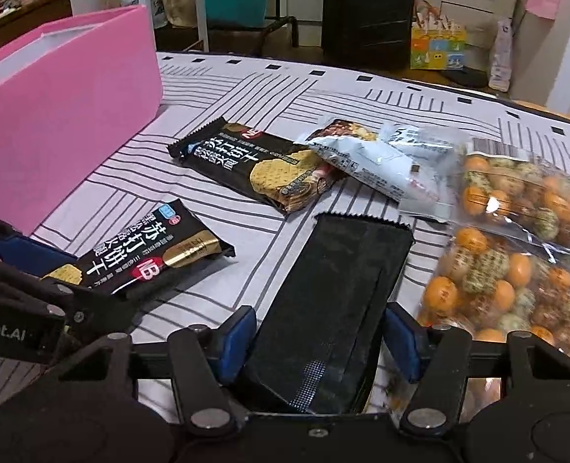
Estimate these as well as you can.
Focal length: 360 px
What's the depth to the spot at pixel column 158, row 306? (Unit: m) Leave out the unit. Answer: 0.180
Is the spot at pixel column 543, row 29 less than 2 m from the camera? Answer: yep
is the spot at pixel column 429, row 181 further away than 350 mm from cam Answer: nope
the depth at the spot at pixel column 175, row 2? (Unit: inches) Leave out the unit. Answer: 49.7
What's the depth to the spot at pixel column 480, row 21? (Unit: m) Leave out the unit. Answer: 1.251
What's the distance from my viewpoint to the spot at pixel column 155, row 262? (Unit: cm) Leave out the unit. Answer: 17.8
